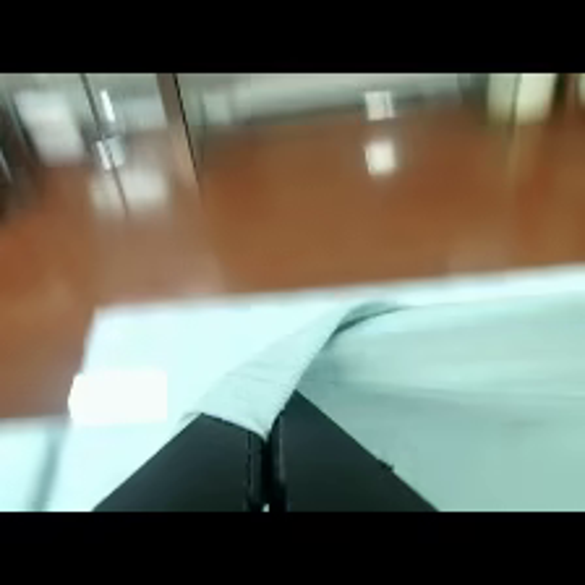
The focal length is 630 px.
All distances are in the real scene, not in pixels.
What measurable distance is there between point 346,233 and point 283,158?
11.12 inches

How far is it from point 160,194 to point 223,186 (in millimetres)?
119

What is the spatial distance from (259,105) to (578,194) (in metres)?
0.68

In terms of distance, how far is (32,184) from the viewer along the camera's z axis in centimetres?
125.7

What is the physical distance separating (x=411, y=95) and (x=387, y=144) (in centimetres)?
20.0

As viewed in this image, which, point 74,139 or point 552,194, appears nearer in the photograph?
point 552,194

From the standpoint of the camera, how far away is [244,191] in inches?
45.28

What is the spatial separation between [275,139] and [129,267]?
0.44m

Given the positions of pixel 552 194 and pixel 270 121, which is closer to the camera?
pixel 552 194

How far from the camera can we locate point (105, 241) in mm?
1084

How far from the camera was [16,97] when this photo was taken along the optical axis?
1288 mm

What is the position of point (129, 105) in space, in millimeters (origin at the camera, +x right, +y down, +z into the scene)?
(-305, -420, 1336)

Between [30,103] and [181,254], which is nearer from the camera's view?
[181,254]

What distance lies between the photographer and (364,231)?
3.333 feet

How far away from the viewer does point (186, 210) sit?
3.709 ft

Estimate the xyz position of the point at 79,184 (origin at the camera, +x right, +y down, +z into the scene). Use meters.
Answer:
(-0.381, -0.235, 1.241)

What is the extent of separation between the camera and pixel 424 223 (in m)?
1.01

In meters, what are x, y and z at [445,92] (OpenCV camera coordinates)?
(0.364, -0.443, 1.321)

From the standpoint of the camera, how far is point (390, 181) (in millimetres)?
1111

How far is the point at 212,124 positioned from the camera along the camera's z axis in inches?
53.26

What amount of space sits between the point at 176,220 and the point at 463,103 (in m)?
0.64
